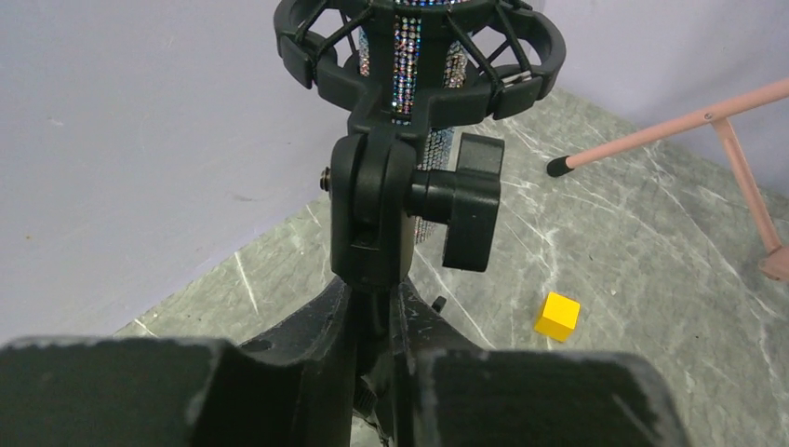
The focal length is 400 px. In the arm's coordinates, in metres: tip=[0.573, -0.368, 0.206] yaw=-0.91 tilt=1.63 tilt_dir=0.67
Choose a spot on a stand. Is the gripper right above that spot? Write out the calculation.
Stand: pixel (714, 115)
Going straight down, the gripper lands at: (377, 273)
Offset right in the image: about 0.256 m
Offset up in the image: about 0.189 m
Image right, in the arm's axes = (cos(yaw), sin(yaw)) = (cos(-0.91), sin(-0.91)) = (0.614, -0.790)
Image up, in the arm's axes = (-sin(yaw), cos(yaw)) = (0.790, 0.614)
Move = offset right * image right + offset up * image up = 0.256 * (0.614, -0.790) + 0.189 * (0.790, 0.614) = (0.306, -0.086) m
Goal = tip + move = (0.573, -0.368) + (0.306, -0.086) = (0.879, -0.454) m
Length of the move = sqrt(0.306^2 + (-0.086)^2) = 0.318 m
Lined up (within 0.02 m)? 0.318 >= 0.02, so no
